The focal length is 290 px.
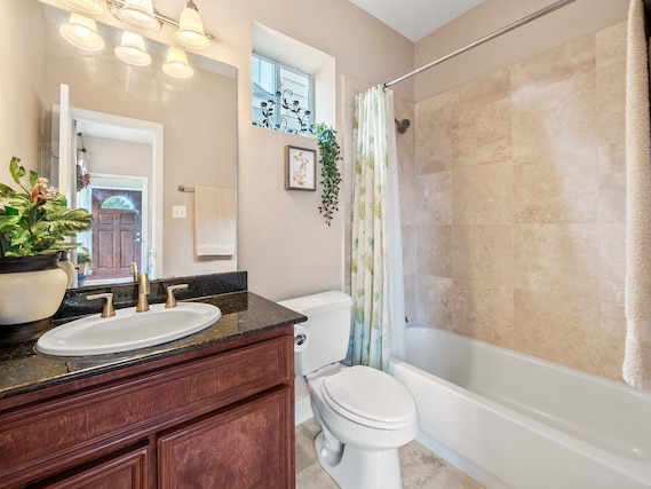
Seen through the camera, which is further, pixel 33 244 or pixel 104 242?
pixel 104 242

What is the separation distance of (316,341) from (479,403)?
2.65 feet

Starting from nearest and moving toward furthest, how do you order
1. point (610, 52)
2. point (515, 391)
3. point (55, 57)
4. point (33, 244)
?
point (33, 244) → point (55, 57) → point (610, 52) → point (515, 391)

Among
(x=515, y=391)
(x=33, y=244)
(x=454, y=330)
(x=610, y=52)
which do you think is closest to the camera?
(x=33, y=244)

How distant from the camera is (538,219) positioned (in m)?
1.69

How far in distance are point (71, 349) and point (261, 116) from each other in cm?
145

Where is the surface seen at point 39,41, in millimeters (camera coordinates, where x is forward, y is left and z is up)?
(1090, 1051, 745)

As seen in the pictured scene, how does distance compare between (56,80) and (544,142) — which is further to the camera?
(544,142)

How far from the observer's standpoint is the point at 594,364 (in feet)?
5.00

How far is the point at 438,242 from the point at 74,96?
7.13ft

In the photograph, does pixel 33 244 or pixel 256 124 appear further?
pixel 256 124

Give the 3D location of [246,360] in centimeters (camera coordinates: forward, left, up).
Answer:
(93, 25, -37)

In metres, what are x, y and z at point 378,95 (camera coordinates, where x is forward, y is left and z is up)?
(1.80, -0.33, 0.92)

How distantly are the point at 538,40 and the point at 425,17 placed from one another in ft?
2.56

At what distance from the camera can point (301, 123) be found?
6.14 feet

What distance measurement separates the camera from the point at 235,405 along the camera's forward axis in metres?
0.92

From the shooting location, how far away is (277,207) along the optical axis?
1.67 metres

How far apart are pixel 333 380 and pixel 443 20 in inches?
99.0

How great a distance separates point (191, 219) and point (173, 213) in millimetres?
80

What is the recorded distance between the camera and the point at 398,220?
1.81 meters

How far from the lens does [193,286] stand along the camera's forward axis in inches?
53.7

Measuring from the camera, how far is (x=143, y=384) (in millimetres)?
765

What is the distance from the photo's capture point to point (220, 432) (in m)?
0.88
